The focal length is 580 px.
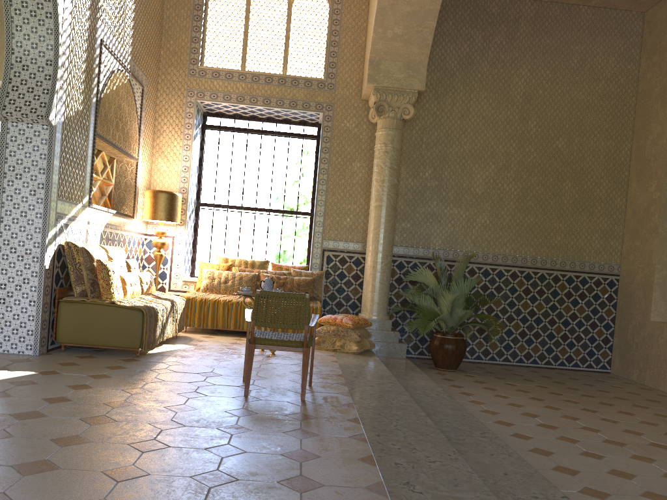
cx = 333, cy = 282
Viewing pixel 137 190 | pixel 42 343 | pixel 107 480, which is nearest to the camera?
pixel 107 480

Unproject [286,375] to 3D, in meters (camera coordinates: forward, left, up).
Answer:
(7.89, 0.65, -1.28)

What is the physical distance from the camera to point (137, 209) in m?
11.9

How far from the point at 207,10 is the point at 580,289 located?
417 inches

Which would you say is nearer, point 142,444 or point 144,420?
point 142,444

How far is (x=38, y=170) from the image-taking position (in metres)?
7.73

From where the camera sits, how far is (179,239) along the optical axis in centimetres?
1278

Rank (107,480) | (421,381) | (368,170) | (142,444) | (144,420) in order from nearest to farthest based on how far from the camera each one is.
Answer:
(107,480) → (142,444) → (144,420) → (421,381) → (368,170)

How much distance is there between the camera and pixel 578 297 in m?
13.3

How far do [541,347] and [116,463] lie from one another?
11.2 meters

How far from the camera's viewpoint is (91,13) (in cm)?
871

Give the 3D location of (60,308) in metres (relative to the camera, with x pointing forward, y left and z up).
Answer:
(8.17, 3.87, -0.37)

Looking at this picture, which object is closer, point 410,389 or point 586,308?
point 410,389

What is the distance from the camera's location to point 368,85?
39.1 feet

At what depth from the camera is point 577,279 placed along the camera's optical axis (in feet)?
43.7

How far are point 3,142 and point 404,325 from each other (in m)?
8.58

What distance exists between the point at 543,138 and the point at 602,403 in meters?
6.34

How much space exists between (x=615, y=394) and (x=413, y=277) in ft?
14.4

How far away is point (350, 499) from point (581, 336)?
11.1m

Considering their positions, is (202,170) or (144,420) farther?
(202,170)

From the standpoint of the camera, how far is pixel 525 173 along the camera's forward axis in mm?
13172

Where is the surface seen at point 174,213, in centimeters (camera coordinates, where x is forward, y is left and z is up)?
(1178, 325, 140)

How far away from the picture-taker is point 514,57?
43.0 ft
